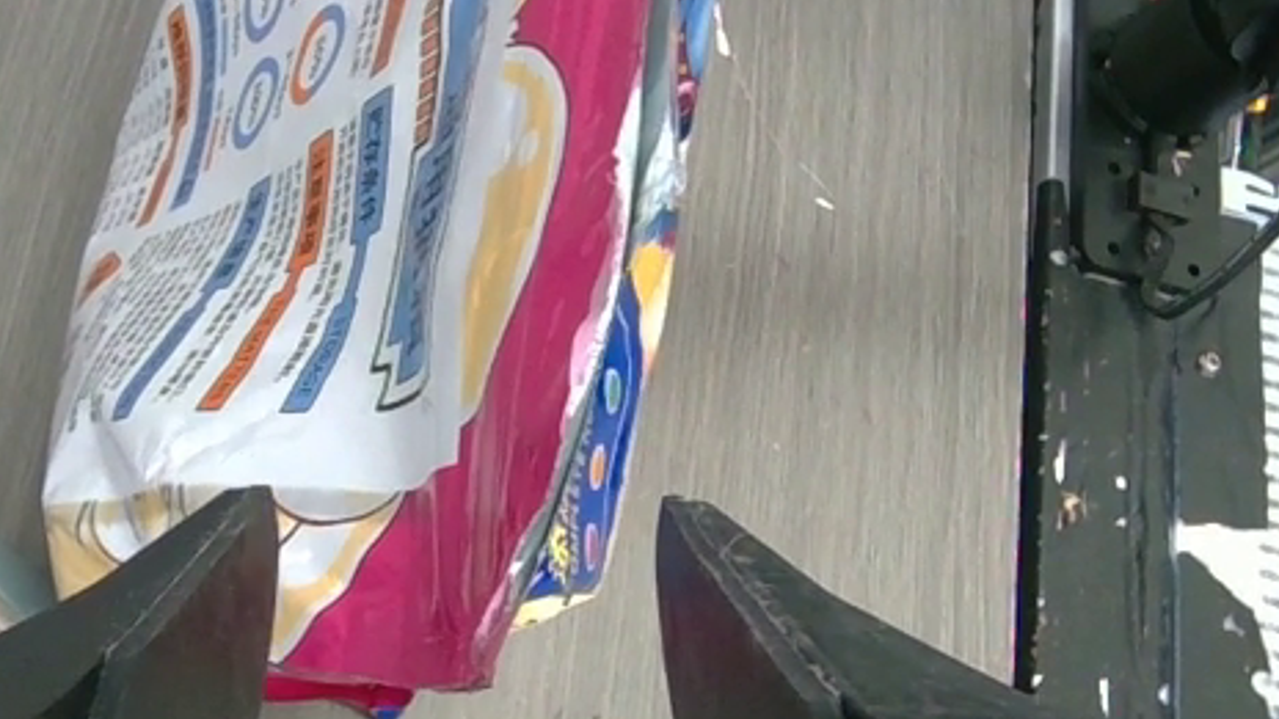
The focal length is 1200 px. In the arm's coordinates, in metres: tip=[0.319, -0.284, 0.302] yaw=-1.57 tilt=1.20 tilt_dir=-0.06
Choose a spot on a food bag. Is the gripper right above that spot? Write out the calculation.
Food bag: pixel (365, 224)
Where the gripper would land: (440, 535)
Error right in the picture ≈ -0.010 m
Error up in the picture ≈ 0.066 m
Picture right, in the arm's axes = (cos(yaw), sin(yaw)) = (cos(-1.57), sin(-1.57)) = (0.001, -1.000)
Picture up, in the arm's axes = (-sin(yaw), cos(yaw)) = (1.000, 0.001)
Move = error right * picture right + error up * picture up = -0.010 * (0.001, -1.000) + 0.066 * (1.000, 0.001) = (0.066, 0.010) m
Goal = tip + move = (0.319, -0.284) + (0.066, 0.010) = (0.385, -0.274) m
Distance to move = sqrt(0.066^2 + 0.010^2) = 0.067 m
Lined up (within 0.02 m)? 0.067 >= 0.02, so no
